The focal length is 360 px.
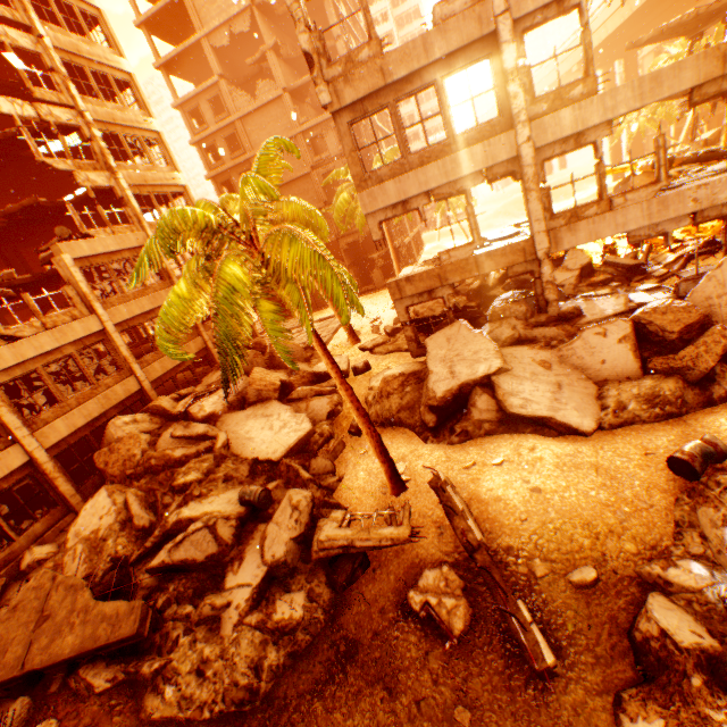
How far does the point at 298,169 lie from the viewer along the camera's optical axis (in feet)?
109

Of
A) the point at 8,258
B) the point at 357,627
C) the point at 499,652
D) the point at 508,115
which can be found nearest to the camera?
the point at 499,652

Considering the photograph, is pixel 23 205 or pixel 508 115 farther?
pixel 23 205

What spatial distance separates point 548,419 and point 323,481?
6705 millimetres

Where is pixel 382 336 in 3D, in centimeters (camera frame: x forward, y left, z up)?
(1888, -97, 139)

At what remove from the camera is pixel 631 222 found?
34.2 ft

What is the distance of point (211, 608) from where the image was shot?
7762 millimetres

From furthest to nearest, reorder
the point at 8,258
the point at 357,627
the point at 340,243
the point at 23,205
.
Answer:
the point at 340,243
the point at 8,258
the point at 23,205
the point at 357,627

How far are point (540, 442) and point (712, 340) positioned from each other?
4.51m

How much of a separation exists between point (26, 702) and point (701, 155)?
940 inches

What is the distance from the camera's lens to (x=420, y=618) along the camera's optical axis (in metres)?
6.46

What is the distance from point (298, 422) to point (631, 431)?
1012 centimetres

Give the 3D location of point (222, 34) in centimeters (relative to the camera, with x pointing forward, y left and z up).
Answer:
(3016, 1173, 2728)

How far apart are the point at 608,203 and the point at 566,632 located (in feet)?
35.3

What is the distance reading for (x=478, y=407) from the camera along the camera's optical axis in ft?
33.1

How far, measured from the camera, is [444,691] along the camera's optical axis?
5480 millimetres

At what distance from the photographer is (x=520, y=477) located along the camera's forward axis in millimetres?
7984

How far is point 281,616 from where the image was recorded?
739 centimetres

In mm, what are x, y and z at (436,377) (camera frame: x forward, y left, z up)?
(10805, -2178, -422)

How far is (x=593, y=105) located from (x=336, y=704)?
14.4 meters

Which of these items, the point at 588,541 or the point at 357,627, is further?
the point at 357,627

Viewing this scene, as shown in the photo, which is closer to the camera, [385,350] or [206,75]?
[385,350]

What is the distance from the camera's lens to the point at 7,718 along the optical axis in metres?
6.48
